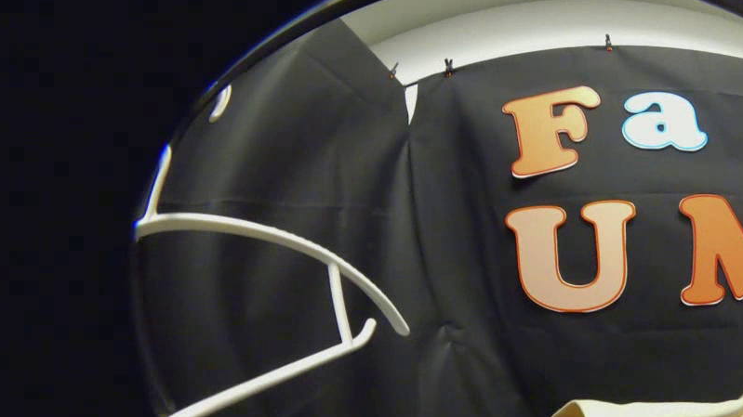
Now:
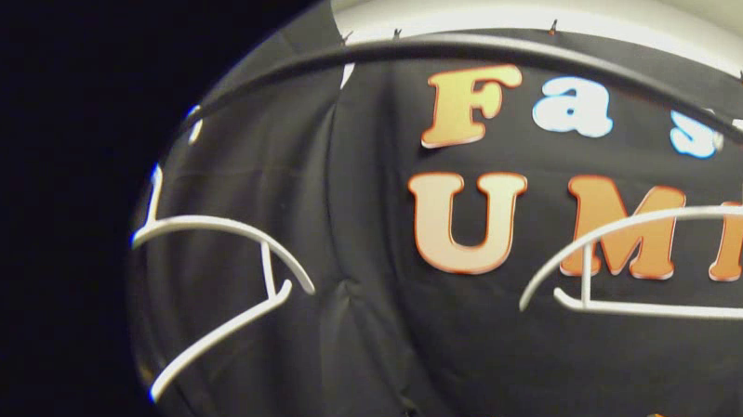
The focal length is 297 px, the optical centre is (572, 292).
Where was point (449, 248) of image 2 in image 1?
[558, 286]
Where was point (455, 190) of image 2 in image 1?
[557, 223]
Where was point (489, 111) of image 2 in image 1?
[576, 135]
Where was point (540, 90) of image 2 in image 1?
[623, 108]
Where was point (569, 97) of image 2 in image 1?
[654, 112]
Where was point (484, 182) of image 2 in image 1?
[588, 212]
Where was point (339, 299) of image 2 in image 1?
[440, 345]
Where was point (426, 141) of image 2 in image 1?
[517, 172]
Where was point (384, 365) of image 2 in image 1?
[487, 411]
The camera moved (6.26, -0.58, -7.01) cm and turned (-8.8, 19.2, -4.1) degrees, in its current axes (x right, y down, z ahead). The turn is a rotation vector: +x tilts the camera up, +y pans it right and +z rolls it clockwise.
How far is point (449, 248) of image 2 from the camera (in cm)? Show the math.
In image 1: (558, 286)
Lens distortion: too large to triangulate
Depth by eye ≈ 76.3 cm
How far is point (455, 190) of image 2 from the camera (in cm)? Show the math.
In image 1: (557, 223)
Lens distortion: too large to triangulate
Depth by eye ≈ 71.0 cm
